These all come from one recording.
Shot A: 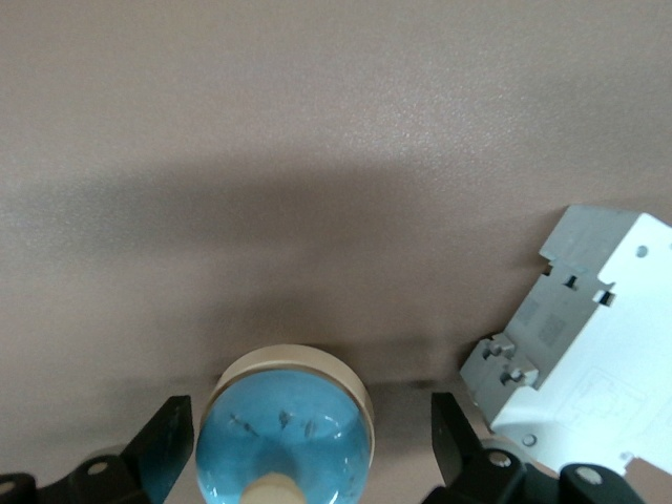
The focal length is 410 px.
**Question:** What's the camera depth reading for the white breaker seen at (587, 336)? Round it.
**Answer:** The camera is 0.11 m from the white breaker seen at (587, 336).

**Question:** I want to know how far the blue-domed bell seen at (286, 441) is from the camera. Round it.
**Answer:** It's roughly 0.12 m from the lens.

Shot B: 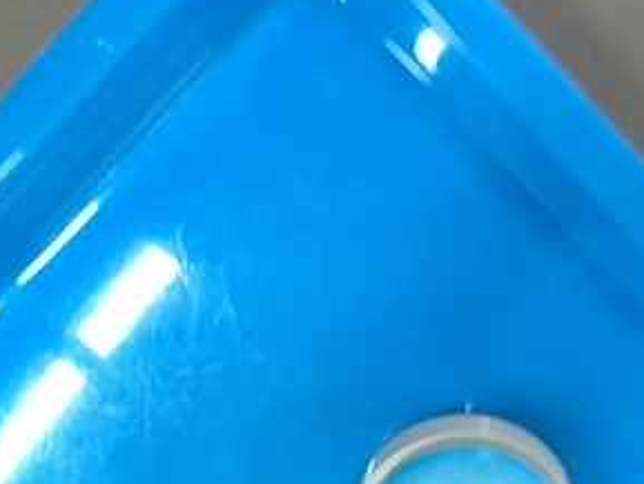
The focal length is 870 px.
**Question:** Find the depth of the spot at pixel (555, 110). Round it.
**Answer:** The spot at pixel (555, 110) sits about 0.20 m away.

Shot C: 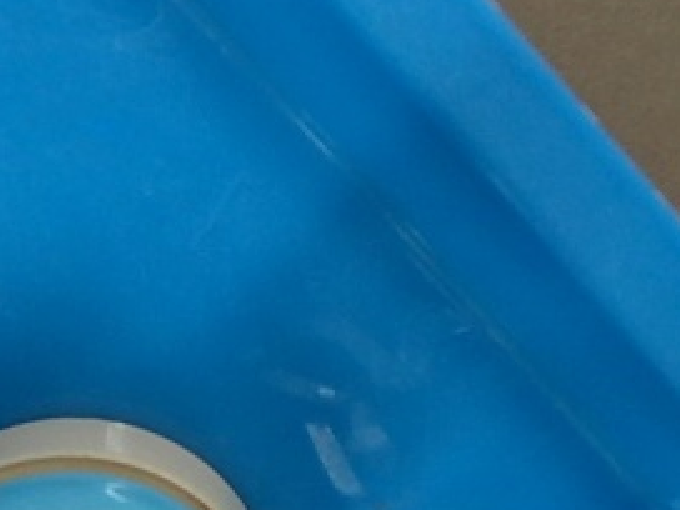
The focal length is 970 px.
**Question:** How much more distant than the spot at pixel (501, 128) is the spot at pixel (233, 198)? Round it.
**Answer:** The spot at pixel (233, 198) is farther by 0.02 m.

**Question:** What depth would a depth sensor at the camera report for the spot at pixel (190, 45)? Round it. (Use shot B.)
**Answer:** Close to 0.22 m.

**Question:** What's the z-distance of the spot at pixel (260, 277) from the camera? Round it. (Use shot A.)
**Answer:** 0.15 m.

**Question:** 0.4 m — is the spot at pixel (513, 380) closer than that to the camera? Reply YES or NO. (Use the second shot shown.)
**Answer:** YES.

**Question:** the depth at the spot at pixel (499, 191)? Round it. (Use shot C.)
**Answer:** 0.13 m, roughly.

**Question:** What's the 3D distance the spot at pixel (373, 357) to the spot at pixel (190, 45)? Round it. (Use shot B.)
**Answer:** Somewhere around 0.10 m.

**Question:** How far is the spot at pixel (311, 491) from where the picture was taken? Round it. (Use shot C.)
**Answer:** Estimated at 0.16 m.

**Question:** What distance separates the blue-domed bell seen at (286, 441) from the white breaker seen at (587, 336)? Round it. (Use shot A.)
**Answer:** roughly 0.09 m

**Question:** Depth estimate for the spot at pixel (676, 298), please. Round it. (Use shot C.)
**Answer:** It's roughly 0.14 m from the lens.

